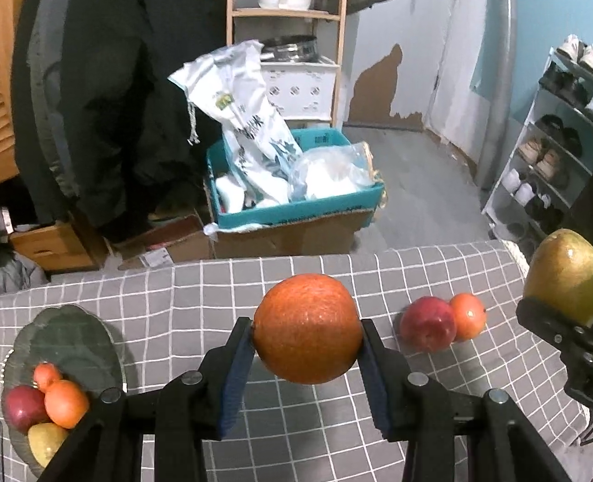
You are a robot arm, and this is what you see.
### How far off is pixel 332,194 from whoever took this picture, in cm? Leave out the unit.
57.6

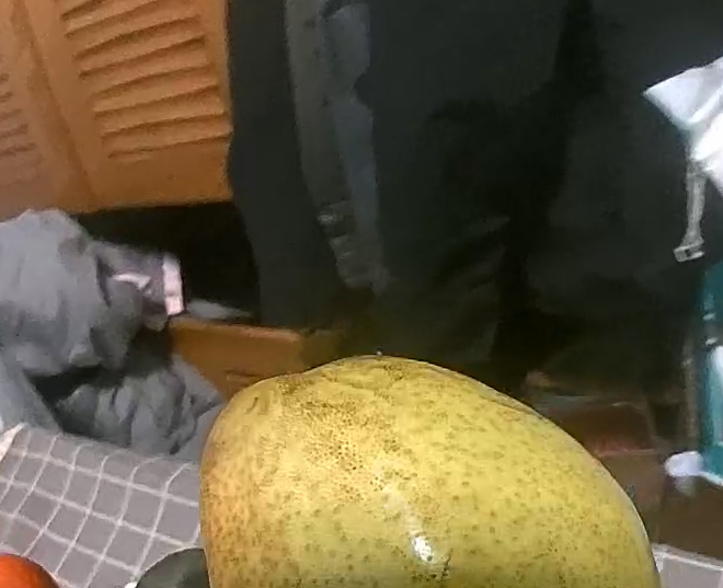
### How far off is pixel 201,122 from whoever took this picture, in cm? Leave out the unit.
78.9

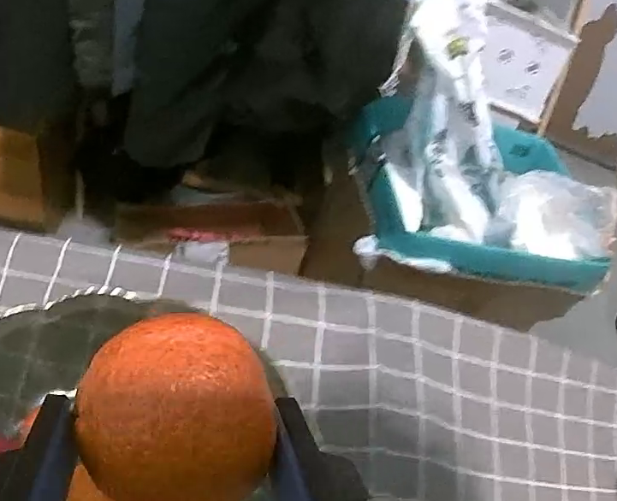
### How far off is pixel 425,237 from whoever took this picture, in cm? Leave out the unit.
55.7

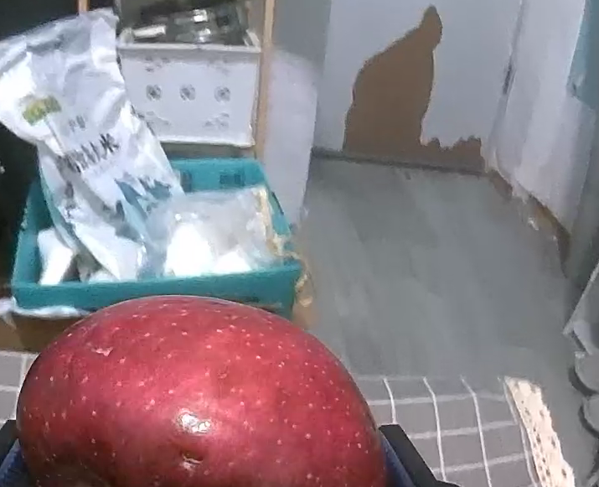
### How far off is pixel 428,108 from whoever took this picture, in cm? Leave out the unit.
176.2

